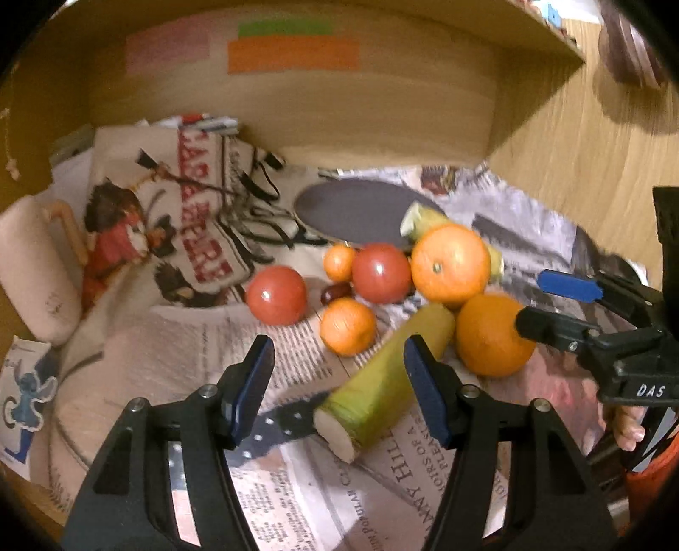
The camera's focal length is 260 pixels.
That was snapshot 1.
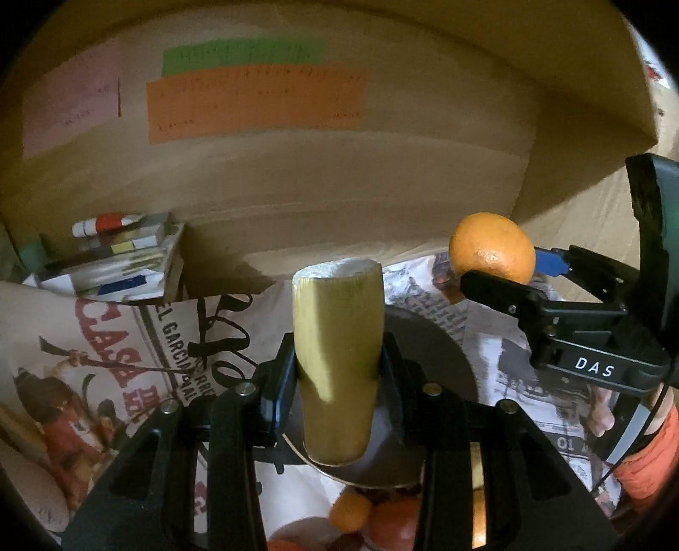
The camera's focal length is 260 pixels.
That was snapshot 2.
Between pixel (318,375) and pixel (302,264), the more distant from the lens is pixel (302,264).
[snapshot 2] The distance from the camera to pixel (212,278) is 10.9 inches.
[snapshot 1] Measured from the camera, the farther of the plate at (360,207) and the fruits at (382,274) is the plate.
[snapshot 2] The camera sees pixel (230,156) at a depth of 8.2 inches.
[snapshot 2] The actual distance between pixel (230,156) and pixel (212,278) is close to 5.6 inches.
